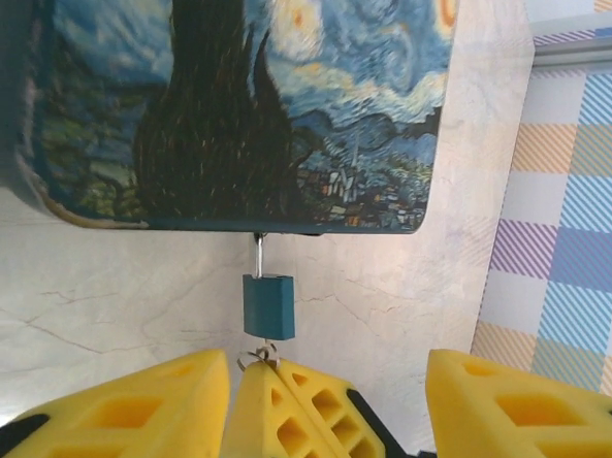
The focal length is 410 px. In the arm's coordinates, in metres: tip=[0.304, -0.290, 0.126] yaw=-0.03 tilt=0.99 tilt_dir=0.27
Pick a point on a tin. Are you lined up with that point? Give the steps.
Tin: at (238, 93)
Going straight down, the gripper lands at: (95, 281)
Error right in the image ≈ 0.004 m
Error up in the image ≈ 0.063 m
Image right, in the arm's axes = (cos(yaw), sin(yaw)) = (cos(-0.03), sin(-0.03)) = (1.000, -0.030)
Image up, in the arm's axes = (-sin(yaw), cos(yaw)) = (0.030, 1.000)
Move = error right · image right + error up · image up = 0.004 · (1.000, -0.030) + 0.063 · (0.030, 1.000) = (0.006, 0.063) m
New position = tip + move = (0.304, -0.290) + (0.006, 0.063) = (0.310, -0.227) m
Length of the move = √(0.006² + 0.063²) = 0.063 m
Lined up (within 0.02 m)? 0.063 ≥ 0.02, so no
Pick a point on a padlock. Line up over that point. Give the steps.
Padlock: at (269, 303)
Going straight down, the gripper lands at: (95, 281)
Error right in the image ≈ 0.037 m
Error up in the image ≈ -0.010 m
Image right, in the arm's axes = (cos(yaw), sin(yaw)) = (cos(-0.03), sin(-0.03)) = (1.000, -0.030)
Image up, in the arm's axes = (-sin(yaw), cos(yaw)) = (0.030, 1.000)
Move = error right · image right + error up · image up = 0.037 · (1.000, -0.030) + (-0.010) · (0.030, 1.000) = (0.037, -0.011) m
New position = tip + move = (0.304, -0.290) + (0.037, -0.011) = (0.341, -0.301) m
Length of the move = √(0.037² + (-0.011)²) = 0.039 m
Lined up to begin with (within 0.02 m)? 0.039 ≥ 0.02, so no
